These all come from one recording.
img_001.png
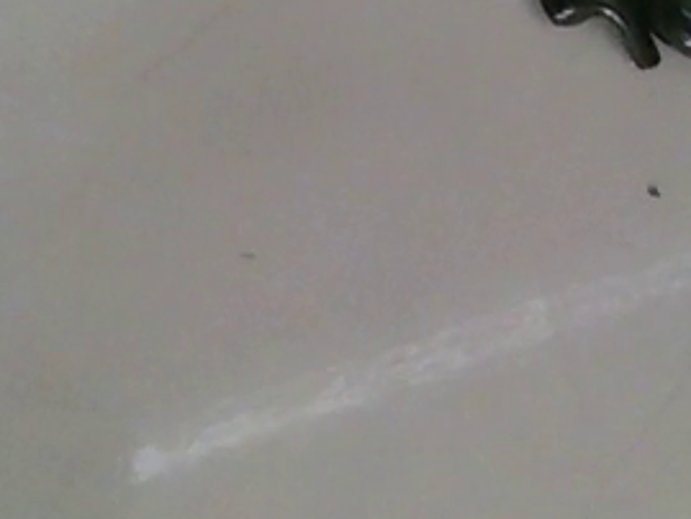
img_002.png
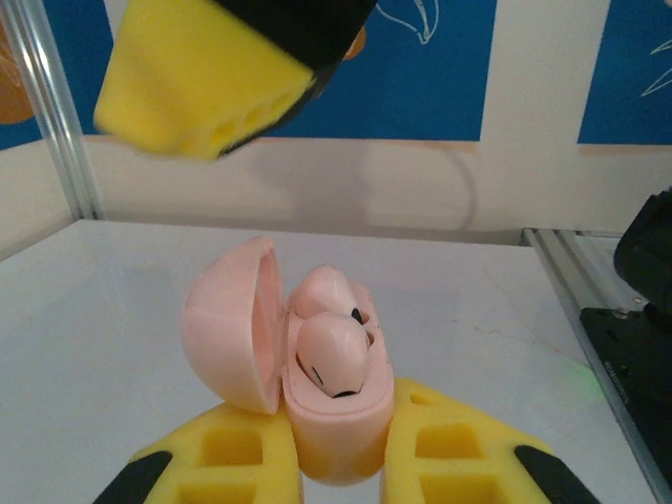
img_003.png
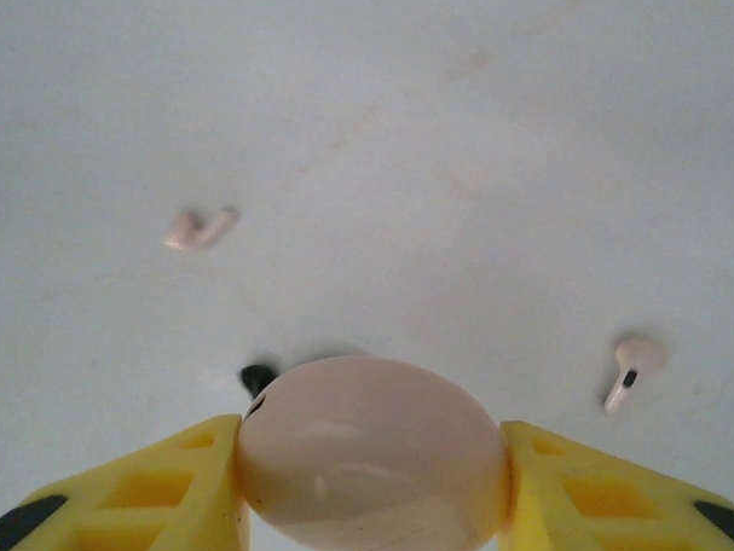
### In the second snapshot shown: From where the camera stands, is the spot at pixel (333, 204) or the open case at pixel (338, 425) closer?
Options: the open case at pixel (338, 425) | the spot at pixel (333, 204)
the open case at pixel (338, 425)

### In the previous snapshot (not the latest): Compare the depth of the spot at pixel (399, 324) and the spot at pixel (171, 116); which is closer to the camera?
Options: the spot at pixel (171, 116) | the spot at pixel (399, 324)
the spot at pixel (171, 116)

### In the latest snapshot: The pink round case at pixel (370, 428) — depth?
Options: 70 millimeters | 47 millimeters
70 millimeters

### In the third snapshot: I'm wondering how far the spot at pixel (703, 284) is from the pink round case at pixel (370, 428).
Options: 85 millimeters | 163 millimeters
163 millimeters

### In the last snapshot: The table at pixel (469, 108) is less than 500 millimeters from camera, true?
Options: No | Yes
Yes

